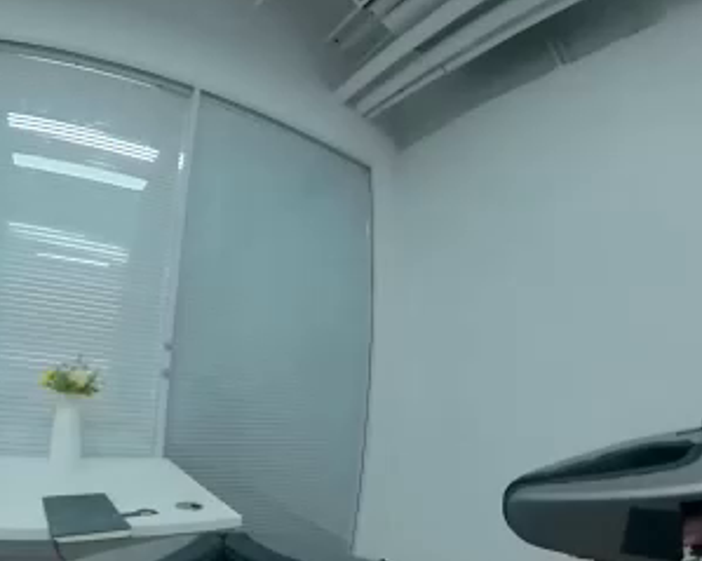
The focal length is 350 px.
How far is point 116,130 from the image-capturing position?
1170 mm

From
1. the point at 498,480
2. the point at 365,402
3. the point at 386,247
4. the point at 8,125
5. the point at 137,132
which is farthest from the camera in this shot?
the point at 386,247

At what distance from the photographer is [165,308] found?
3.739ft

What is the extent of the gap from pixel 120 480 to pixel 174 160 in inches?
47.88

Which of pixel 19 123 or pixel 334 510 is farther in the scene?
pixel 334 510

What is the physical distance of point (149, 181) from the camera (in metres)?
1.216

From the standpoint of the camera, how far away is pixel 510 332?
1.608 m

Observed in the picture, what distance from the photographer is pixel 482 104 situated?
6.793 feet

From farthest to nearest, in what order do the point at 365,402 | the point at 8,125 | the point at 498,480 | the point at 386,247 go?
the point at 386,247
the point at 365,402
the point at 498,480
the point at 8,125

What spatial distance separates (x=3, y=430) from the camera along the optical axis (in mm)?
643

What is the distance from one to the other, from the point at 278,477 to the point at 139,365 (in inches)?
29.83

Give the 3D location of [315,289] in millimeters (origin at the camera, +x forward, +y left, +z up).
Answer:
(1678, 159, -41)

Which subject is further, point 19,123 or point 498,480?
point 498,480

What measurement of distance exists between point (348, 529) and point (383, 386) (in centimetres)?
75.4

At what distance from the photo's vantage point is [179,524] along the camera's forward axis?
0.502m

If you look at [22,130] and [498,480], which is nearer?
[22,130]

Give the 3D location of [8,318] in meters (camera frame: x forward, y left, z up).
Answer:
(0.745, 1.023, -0.064)

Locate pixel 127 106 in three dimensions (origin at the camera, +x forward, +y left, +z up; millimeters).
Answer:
(1229, 833, 764)

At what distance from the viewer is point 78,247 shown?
3.172 feet

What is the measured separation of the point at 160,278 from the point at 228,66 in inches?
47.06

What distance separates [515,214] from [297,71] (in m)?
1.379

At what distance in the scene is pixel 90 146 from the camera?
3.538 feet

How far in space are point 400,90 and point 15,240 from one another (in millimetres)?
2097
